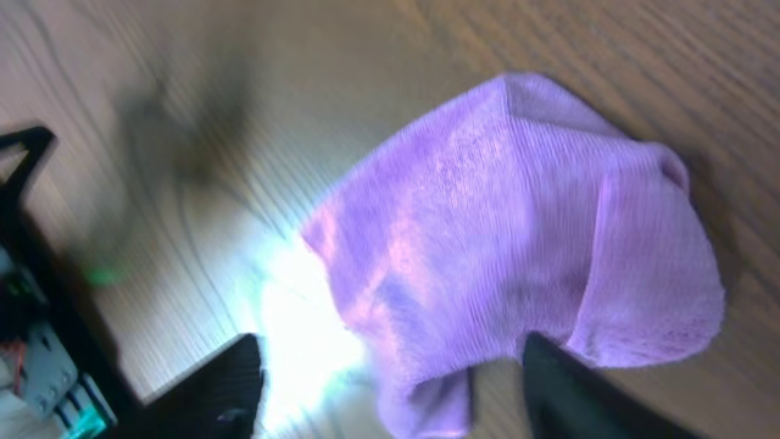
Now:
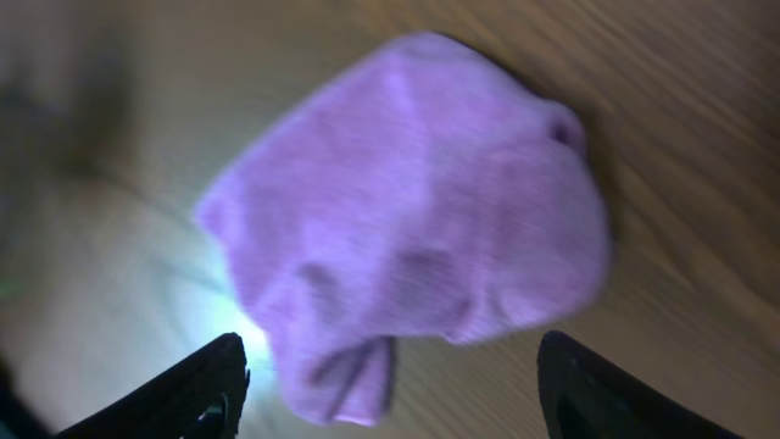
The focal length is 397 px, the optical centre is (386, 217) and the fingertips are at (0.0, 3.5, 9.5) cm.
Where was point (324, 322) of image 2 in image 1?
[409, 348]
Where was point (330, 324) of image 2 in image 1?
[416, 352]
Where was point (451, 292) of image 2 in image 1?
[549, 327]
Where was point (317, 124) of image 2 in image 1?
[417, 149]
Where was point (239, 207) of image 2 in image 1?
[338, 227]
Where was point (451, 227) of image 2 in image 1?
[552, 260]
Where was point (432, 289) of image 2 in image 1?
[527, 323]
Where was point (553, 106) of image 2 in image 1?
[660, 148]
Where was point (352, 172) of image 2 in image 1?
[450, 198]
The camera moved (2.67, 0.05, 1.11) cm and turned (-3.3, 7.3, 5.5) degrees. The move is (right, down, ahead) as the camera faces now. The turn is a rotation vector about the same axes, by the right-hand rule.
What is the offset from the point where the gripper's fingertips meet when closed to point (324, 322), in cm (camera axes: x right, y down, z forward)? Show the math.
Same point in image 1: (409, 348)
Lens distortion: small
Without the rotation = (409, 348) rotated by (3.3, -7.3, -5.5) degrees = (370, 323)
Disparity in x = 370 - 324 = 46 px
Pixels from centre = 370 - 386 = -16 px
Depth = (focal length * move right - pixels from centre * move ahead) / disparity = (397 * 2.67 - (-16) * 1.11) / 46 = (1059.99 - (-17.76)) / 46 = 1077.75 / 46 = 23.4 cm
Right of the camera = (x - centre x) * depth / focal length = (324 - 386) * 23.4 / 397 = -3.7 cm
Down from the camera = (y - centre y) * depth / focal length = (322 - 217) * 23.4 / 397 = 6.2 cm
From the fingertips = (right, down, depth) - fingertips = (-3.7, 6.2, 23.4) - (0.0, 3.5, 9.5) = (-3.7, 2.7, 13.9) cm
Between the fingers? no
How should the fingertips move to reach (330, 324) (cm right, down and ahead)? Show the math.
Same point in image 1: (416, 352)
Lens distortion: small
Without the rotation = (416, 352) rotated by (3.3, -7.3, -5.5) degrees = (377, 326)
Disparity in x = 377 - 330 = 47 px
Pixels from centre = 377 - 386 = -9 px
Depth = (focal length * move right - pixels from centre * move ahead) / disparity = (397 * 2.67 - (-9) * 1.11) / 47 = (1059.99 - (-9.99)) / 47 = 1069.98 / 47 = 22.8 cm
Right of the camera = (x - centre x) * depth / focal length = (330 - 386) * 22.8 / 397 = -3.2 cm
Down from the camera = (y - centre y) * depth / focal length = (324 - 217) * 22.8 / 397 = 6.1 cm
From the fingertips = (right, down, depth) - fingertips = (-3.2, 6.1, 22.8) - (0.0, 3.5, 9.5) = (-3.2, 2.6, 13.3) cm
Between the fingers? no
